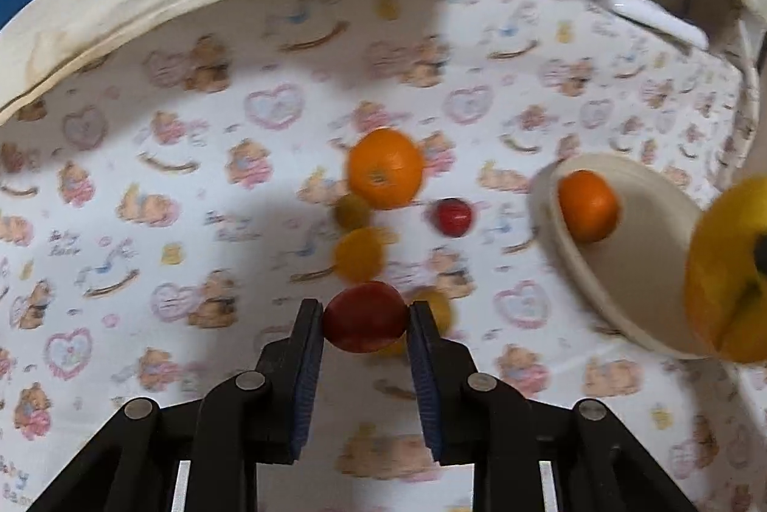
Q: If someone wrongly assumed the red fruit at 364,317 and the orange at 384,166 were equally far from the camera, would they overestimate or underestimate how big the red fruit at 364,317 is compared with the orange at 384,166? Return JSON.
A: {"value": "overestimate"}
Q: Rebuilding this photo as paper cutout layers, should the orange at 384,166 be placed in front of the red fruit at 364,317? Return JSON.
A: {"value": "no"}
